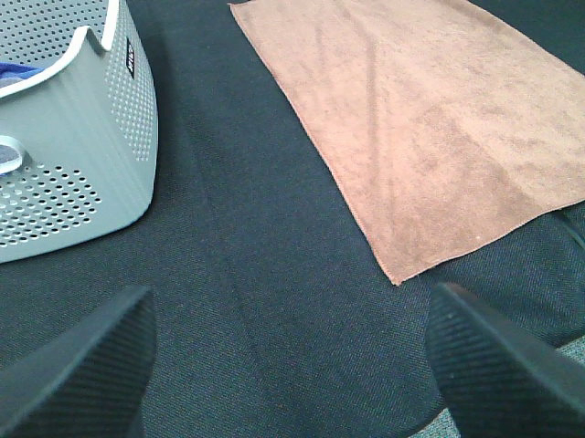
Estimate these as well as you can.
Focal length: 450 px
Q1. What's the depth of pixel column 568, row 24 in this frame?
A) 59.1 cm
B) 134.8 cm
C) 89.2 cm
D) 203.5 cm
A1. A)

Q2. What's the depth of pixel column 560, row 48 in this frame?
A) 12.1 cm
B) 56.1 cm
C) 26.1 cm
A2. B)

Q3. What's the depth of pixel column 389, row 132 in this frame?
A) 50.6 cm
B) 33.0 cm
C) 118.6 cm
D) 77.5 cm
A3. A)

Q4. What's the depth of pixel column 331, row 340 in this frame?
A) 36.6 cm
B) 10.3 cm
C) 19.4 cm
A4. A)

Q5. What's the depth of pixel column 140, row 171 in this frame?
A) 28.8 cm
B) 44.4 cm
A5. B)

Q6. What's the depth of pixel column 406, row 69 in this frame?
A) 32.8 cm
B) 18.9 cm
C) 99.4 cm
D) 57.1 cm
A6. D)

